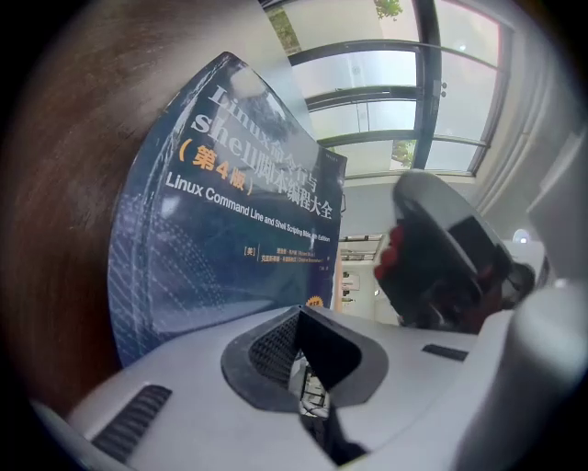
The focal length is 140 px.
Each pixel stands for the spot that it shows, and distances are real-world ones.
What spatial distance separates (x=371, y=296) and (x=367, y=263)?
5.445ft

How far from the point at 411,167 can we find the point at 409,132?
2.772ft

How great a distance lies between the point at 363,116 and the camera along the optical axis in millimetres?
1810

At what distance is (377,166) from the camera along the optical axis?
260.4 centimetres

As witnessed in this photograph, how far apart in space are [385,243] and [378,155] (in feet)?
11.203

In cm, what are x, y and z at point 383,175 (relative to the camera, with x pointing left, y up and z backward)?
(-192.7, 134.8, -268.1)

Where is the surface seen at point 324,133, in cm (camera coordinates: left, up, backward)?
(-50.9, 190.5, -223.9)

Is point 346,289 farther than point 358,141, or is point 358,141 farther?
point 346,289

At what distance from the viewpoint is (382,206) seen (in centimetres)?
314.7

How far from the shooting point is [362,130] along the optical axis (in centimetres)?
202.7

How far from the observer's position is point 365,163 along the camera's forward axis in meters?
2.595

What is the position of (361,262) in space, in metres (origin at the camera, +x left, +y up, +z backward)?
(-3.291, -1.415, -6.708)

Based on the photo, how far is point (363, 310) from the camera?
563.8 cm

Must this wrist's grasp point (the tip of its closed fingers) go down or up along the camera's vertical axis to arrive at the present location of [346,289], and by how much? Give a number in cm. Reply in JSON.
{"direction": "down", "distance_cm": 261.1}

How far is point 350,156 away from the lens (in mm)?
2548

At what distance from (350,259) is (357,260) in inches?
16.40

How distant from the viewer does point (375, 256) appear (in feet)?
19.588

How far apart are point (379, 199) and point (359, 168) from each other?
875 mm

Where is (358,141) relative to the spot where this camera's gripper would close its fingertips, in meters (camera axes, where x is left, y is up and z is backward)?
(-1.155, 1.846, -2.109)

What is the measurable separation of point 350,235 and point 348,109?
11.699 feet

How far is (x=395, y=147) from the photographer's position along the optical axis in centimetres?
212.4
